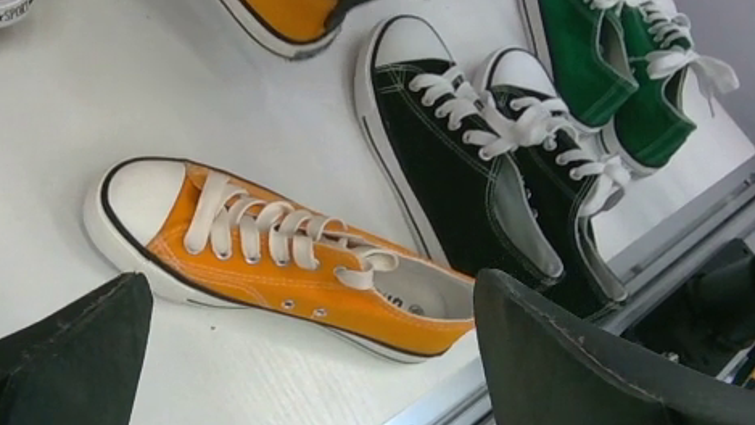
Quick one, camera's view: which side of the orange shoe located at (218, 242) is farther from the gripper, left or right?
left
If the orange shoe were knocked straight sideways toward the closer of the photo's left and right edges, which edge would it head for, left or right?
left
